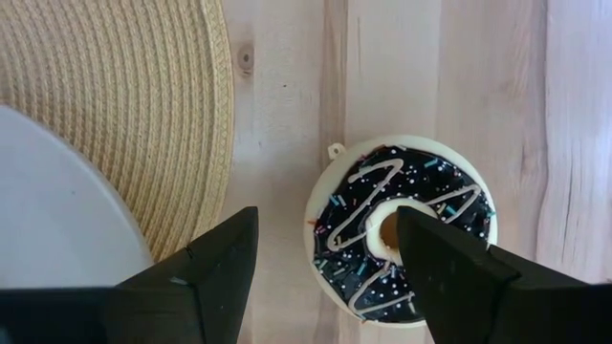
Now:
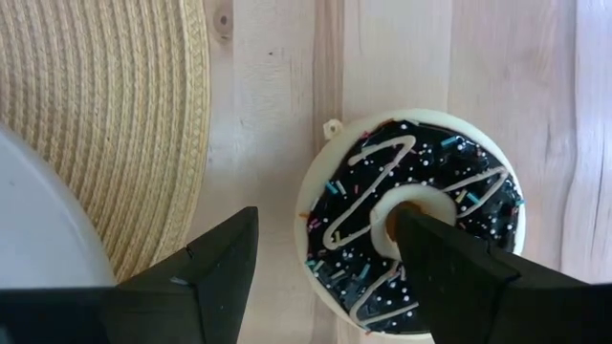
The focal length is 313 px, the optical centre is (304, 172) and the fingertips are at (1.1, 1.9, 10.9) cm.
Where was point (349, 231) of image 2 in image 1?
[348, 236]
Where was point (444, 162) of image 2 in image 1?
[427, 181]
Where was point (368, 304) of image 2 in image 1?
[364, 296]
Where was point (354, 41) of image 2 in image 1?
[355, 75]
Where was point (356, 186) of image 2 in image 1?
[354, 200]
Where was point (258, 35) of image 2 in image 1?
[274, 71]
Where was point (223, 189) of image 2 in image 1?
[242, 199]
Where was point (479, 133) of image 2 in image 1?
[457, 156]
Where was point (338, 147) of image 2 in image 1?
[339, 167]
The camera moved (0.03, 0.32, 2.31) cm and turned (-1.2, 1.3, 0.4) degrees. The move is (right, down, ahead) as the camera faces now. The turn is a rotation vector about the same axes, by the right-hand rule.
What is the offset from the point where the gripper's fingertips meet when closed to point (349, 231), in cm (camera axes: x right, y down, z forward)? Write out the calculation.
Match in image 1: (348, 236)
Lens distortion: small
Without the rotation = (348, 236) rotated by (1.2, -1.3, -0.4) degrees = (341, 229)
Parallax in x = 341 - 349 = -8 px, too small to triangulate
Estimated depth: about 10.2 cm
Right of the camera = (x - centre x) * depth / focal length = (349 - 304) * 10.2 / 313 = 1.5 cm
Down from the camera = (y - centre y) * depth / focal length = (231 - 172) * 10.2 / 313 = 1.9 cm
Offset = (right, down, depth) - fingertips = (1.5, 1.9, 10.2) - (1.1, 1.9, 10.9) = (0.4, 0.0, -0.7) cm
If I closed now, would that point be between the fingertips? yes
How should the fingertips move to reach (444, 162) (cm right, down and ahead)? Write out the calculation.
Match in image 1: (427, 181)
Lens distortion: small
Without the rotation = (427, 181) rotated by (1.2, -1.3, -0.4) degrees = (419, 174)
Parallax in x = 419 - 444 = -25 px
Pixels from centre = 419 - 304 = 115 px
Depth = (focal length * move right - pixels from centre * move ahead) / parallax = (313 * 0.03 - 115 * 2.31) / (-25) = (9.39 - 265.65) / (-25) = -256.26 / (-25) = 10.3 cm
Right of the camera = (x - centre x) * depth / focal length = (444 - 304) * 10.3 / 313 = 4.6 cm
Down from the camera = (y - centre y) * depth / focal length = (162 - 172) * 10.3 / 313 = -0.3 cm
Offset = (right, down, depth) - fingertips = (4.6, -0.3, 10.3) - (1.1, 1.9, 10.9) = (3.5, -2.2, -0.6) cm
If I closed now, would that point be between the fingertips? no
